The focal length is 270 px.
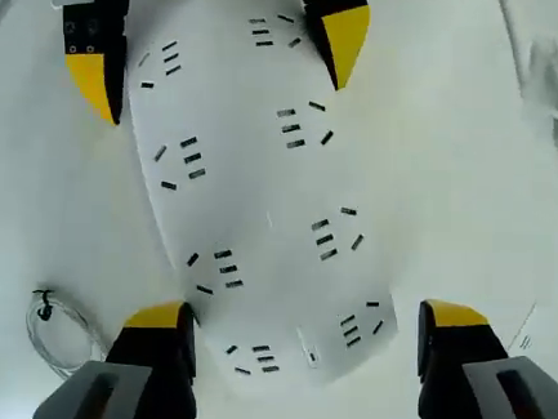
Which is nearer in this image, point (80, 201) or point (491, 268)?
point (80, 201)

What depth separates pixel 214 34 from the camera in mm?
96

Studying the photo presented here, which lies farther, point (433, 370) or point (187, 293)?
point (187, 293)

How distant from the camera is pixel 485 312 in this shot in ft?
0.493

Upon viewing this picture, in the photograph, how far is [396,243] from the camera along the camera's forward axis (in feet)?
0.456

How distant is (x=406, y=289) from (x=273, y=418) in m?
0.123

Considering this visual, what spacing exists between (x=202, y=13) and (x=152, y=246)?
0.115m

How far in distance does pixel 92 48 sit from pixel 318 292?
0.135 meters

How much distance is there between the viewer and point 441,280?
143mm

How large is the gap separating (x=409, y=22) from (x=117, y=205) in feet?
0.672

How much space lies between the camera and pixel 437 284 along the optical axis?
5.65 inches

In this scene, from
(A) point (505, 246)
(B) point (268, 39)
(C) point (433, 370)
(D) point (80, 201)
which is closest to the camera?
(C) point (433, 370)

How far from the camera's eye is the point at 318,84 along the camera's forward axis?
0.105 meters

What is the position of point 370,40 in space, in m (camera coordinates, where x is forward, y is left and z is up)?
(0.129, -0.051, 0.097)

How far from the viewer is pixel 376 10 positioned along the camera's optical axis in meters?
0.127

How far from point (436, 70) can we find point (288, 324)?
0.165 metres

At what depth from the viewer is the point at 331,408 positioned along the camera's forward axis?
0.480 feet

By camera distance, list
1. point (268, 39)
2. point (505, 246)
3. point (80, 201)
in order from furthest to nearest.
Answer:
1. point (505, 246)
2. point (80, 201)
3. point (268, 39)

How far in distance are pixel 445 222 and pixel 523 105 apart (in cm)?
13.2

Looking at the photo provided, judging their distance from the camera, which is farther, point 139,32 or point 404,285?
point 404,285

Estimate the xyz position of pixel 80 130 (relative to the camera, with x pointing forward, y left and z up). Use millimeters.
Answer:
(122, 116, 42)

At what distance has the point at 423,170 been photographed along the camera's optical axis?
5.39 inches

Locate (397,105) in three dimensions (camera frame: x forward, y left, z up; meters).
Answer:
(0.133, -0.065, 0.058)
